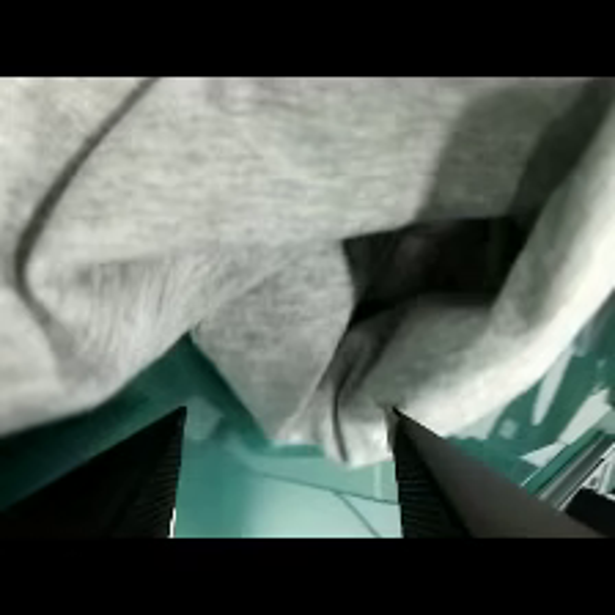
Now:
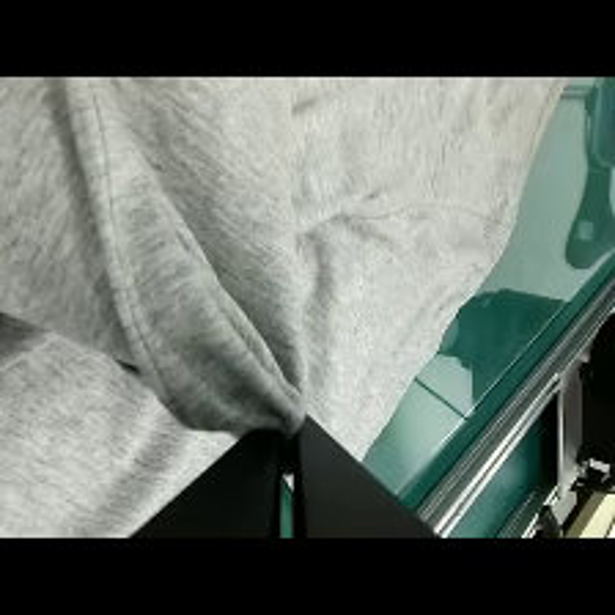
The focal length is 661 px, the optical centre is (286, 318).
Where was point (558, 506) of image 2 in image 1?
out of view
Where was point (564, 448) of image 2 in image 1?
out of view
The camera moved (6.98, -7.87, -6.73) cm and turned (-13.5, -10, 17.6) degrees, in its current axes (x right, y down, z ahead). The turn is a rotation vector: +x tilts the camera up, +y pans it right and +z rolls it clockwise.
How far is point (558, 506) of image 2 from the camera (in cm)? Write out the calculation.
Match in image 1: out of view, so can't triangulate
Depth by eye ~ 62.3 cm
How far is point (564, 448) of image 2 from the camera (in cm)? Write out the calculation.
Match in image 1: out of view, so can't triangulate
Depth by eye ~ 59.4 cm
